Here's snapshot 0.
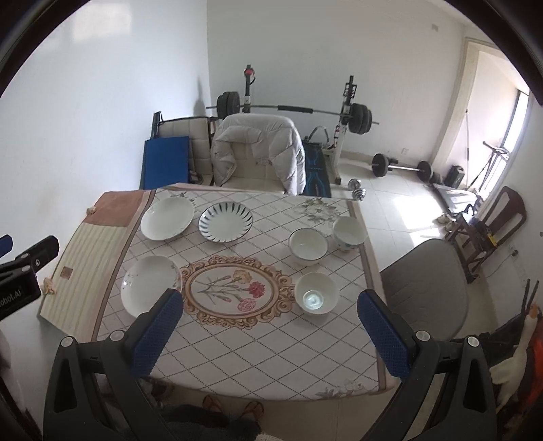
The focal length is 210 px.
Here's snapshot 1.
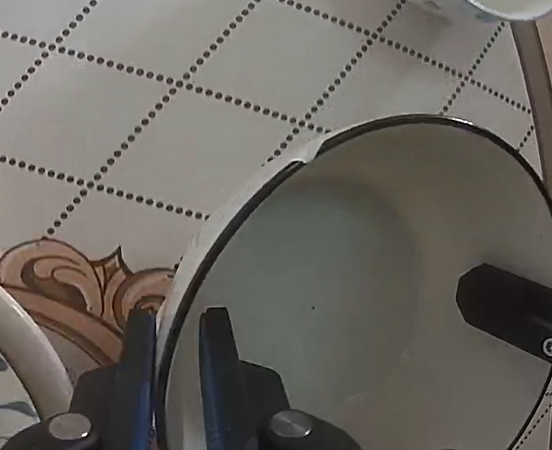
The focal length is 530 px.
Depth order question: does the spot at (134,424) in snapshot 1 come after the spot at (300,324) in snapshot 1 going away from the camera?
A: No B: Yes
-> A
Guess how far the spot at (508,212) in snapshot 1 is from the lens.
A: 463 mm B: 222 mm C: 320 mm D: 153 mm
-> D
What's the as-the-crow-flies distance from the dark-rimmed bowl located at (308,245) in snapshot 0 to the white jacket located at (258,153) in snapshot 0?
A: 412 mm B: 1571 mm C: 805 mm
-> C
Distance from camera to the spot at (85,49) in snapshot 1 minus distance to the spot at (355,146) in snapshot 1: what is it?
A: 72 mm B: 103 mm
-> A
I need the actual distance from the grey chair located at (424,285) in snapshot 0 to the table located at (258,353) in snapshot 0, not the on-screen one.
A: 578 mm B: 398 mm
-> A
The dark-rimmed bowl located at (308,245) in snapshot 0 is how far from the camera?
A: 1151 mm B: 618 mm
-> B
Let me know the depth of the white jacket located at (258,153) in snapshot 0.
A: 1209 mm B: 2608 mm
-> A
